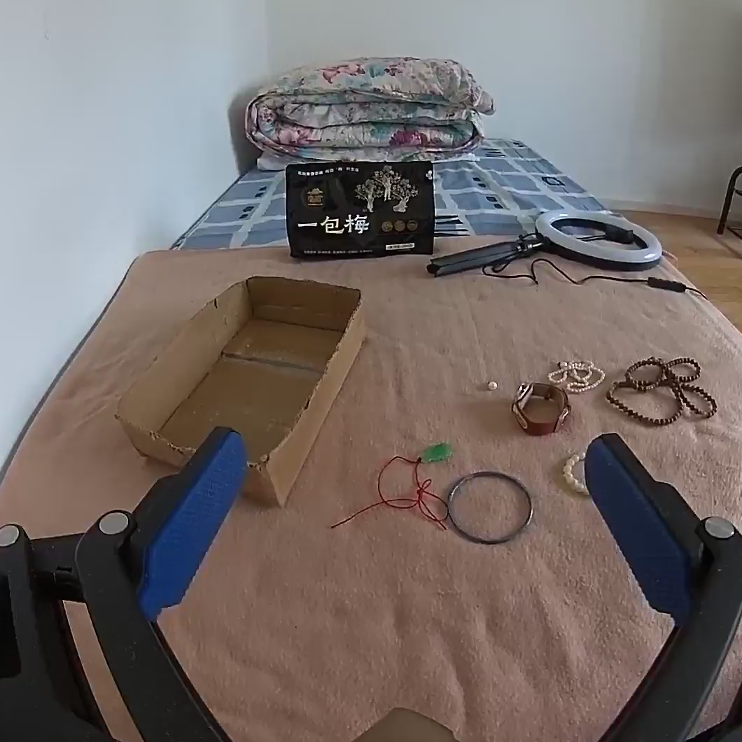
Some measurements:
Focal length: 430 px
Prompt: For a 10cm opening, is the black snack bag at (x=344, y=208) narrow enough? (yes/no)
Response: No

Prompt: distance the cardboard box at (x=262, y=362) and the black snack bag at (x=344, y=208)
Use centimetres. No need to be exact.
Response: About 32cm apart.

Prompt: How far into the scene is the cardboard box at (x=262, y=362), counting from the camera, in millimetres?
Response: Roughly 489mm from the viewpoint.

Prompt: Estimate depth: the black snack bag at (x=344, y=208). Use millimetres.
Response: Depth: 694mm.

